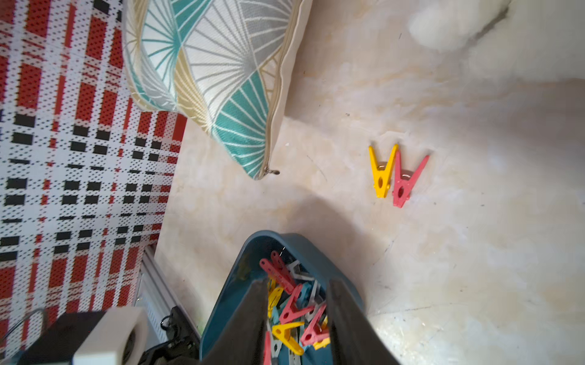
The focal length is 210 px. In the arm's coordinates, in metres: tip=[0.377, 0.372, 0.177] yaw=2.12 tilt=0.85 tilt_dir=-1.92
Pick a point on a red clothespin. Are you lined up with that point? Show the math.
Red clothespin: at (403, 184)
Where the gripper would land, going straight down: (383, 251)
Offset right in the picture: about 0.026 m
Offset up in the picture: about 0.065 m
Picture right, in the arm's axes = (cos(yaw), sin(yaw)) = (cos(2.12), sin(2.12)) = (-0.522, 0.853)
Picture up, in the arm's axes = (-sin(yaw), cos(yaw)) = (-0.853, -0.522)
Move = offset right * picture right + offset up * picture up = 0.026 * (-0.522, 0.853) + 0.065 * (-0.853, -0.522) = (-0.069, -0.012) m
Goal = tip + move = (0.377, 0.372) + (-0.069, -0.012) = (0.308, 0.360) m
Length of the move = sqrt((-0.069)^2 + (-0.012)^2) = 0.070 m
Lined up (within 0.02 m)? 0.070 >= 0.02, so no
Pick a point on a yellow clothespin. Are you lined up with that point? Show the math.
Yellow clothespin: at (382, 175)
Where the gripper would land, going straight down: (383, 251)
Offset right in the picture: about 0.007 m
Offset up in the picture: about 0.075 m
Picture right, in the arm's axes = (cos(yaw), sin(yaw)) = (cos(2.12), sin(2.12)) = (-0.522, 0.853)
Picture up, in the arm's axes = (-sin(yaw), cos(yaw)) = (-0.853, -0.522)
Move = offset right * picture right + offset up * picture up = 0.007 * (-0.522, 0.853) + 0.075 * (-0.853, -0.522) = (-0.068, -0.033) m
Goal = tip + move = (0.377, 0.372) + (-0.068, -0.033) = (0.309, 0.339) m
Length of the move = sqrt((-0.068)^2 + (-0.033)^2) = 0.076 m
Lined up (within 0.02 m)? 0.076 >= 0.02, so no
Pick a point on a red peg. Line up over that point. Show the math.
Red peg: at (313, 335)
Where the gripper would land, going straight down: (383, 251)
Offset right in the picture: about -0.076 m
Offset up in the picture: about -0.091 m
Picture right, in the arm's axes = (cos(yaw), sin(yaw)) = (cos(2.12), sin(2.12)) = (-0.522, 0.853)
Picture up, in the arm's axes = (-sin(yaw), cos(yaw)) = (-0.853, -0.522)
Move = offset right * picture right + offset up * picture up = -0.076 * (-0.522, 0.853) + (-0.091) * (-0.853, -0.522) = (0.117, -0.017) m
Goal = tip + move = (0.377, 0.372) + (0.117, -0.017) = (0.494, 0.355) m
Length of the move = sqrt(0.117^2 + (-0.017)^2) = 0.118 m
Lined up before the move (within 0.02 m)? 0.118 >= 0.02, so no
